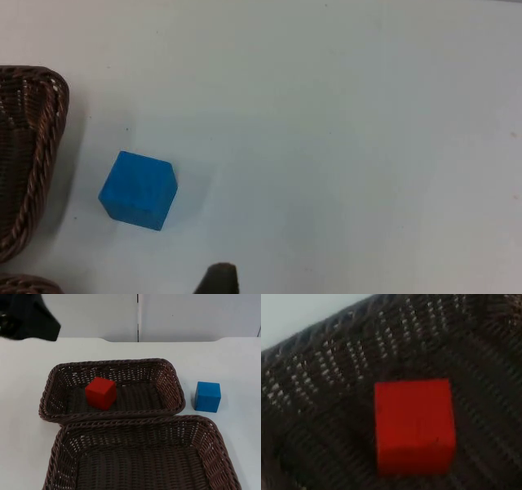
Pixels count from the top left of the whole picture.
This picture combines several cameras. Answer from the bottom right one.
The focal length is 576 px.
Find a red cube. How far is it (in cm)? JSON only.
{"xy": [412, 427], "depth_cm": 36.4}
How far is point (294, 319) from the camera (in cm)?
48.3
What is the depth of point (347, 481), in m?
0.406
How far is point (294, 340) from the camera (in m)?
0.391
